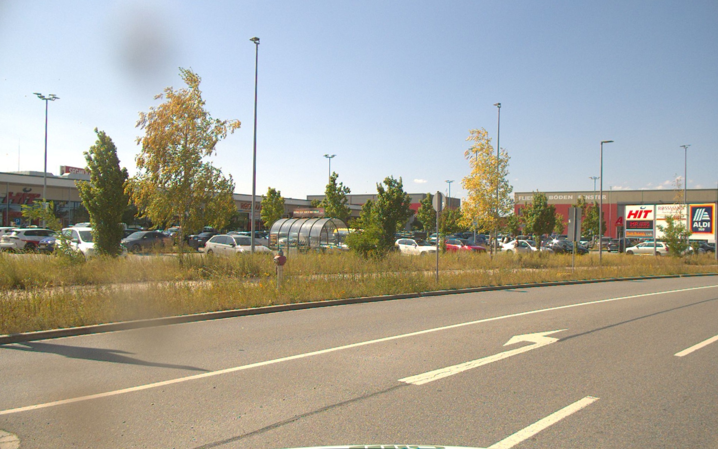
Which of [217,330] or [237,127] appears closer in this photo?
[217,330]

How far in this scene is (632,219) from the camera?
178 ft

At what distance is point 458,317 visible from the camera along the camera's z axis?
1098 centimetres

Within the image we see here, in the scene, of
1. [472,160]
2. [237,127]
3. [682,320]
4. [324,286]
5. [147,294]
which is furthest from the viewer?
[472,160]

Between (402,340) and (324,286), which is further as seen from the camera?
(324,286)

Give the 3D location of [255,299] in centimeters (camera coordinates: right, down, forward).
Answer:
(-220, 151, 1216)

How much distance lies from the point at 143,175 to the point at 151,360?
537 inches

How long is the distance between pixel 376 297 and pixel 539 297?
13.6 feet

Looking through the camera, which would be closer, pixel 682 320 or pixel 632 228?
pixel 682 320

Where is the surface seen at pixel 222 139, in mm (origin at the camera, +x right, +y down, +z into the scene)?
(-4733, -2597, 20072)

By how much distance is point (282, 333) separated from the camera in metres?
9.15

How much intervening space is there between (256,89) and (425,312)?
66.3 feet

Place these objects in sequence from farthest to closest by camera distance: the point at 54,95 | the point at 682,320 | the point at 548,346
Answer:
the point at 54,95 → the point at 682,320 → the point at 548,346

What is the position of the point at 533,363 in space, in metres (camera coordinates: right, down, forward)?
(1.96, 1.59, 7.03)

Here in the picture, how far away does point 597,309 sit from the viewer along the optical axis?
40.4 feet

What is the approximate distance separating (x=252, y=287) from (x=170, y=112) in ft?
26.6

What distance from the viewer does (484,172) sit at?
33.1m

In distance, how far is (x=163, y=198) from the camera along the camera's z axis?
18.4 meters

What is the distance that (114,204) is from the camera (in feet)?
75.4

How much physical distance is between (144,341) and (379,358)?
335 centimetres

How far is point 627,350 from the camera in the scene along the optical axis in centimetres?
805

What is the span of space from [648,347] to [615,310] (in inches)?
162

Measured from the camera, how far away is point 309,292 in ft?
44.2
